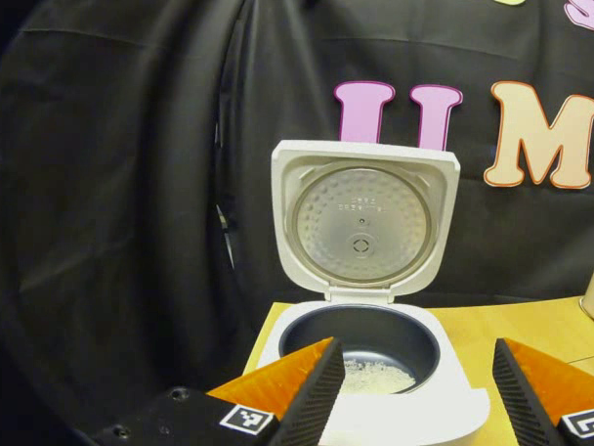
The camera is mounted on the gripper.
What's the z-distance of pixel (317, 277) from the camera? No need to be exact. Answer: From the viewpoint of this photo, pixel (317, 277) is 47cm away.
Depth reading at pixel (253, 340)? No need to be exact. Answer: Pixel (253, 340) has a depth from the camera of 90cm.
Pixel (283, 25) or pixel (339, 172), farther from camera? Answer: For pixel (283, 25) versus pixel (339, 172), the deeper object is pixel (283, 25).
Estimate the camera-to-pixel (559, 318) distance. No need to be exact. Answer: The camera is separated from pixel (559, 318) by 50cm.
